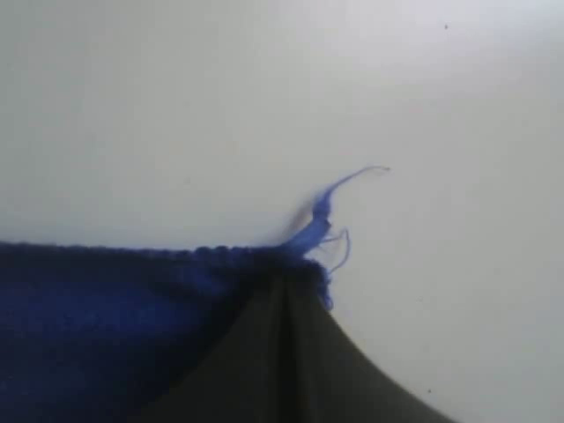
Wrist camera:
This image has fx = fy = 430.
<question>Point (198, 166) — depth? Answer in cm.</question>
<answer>Roughly 11.3 cm from the viewpoint.</answer>
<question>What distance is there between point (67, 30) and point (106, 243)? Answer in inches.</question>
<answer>Close to 1.9 in.</answer>
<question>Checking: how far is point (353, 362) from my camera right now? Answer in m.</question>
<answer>Its depth is about 0.076 m.</answer>
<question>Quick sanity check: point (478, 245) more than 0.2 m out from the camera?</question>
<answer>No</answer>
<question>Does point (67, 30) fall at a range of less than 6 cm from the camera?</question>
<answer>No</answer>
